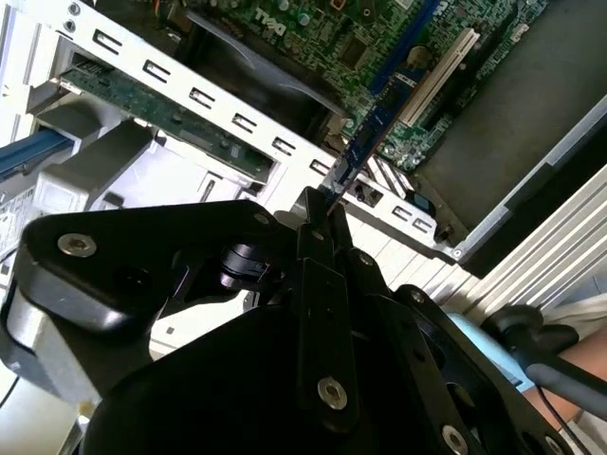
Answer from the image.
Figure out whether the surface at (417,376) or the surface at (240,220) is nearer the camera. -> surface at (417,376)
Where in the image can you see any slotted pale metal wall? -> (218,99)
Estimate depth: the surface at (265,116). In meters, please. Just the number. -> 0.179
